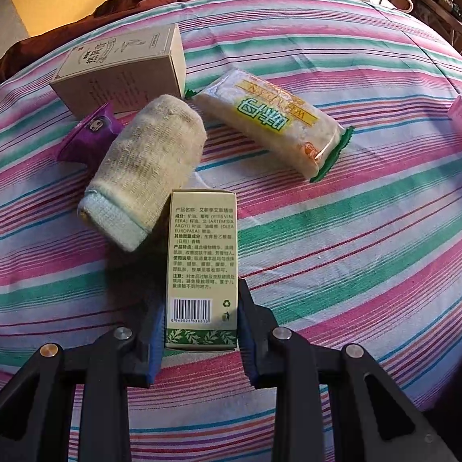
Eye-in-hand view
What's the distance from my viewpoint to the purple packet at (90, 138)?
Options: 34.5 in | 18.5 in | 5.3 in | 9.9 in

5.3 in

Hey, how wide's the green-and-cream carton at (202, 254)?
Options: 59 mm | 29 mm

29 mm

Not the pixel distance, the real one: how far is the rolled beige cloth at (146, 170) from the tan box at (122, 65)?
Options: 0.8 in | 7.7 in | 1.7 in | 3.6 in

3.6 in

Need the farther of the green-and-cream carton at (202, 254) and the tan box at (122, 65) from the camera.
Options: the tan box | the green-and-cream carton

the tan box

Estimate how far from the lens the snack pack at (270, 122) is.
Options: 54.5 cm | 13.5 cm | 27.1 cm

13.5 cm

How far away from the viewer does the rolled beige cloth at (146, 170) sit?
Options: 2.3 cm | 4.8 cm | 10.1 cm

10.1 cm

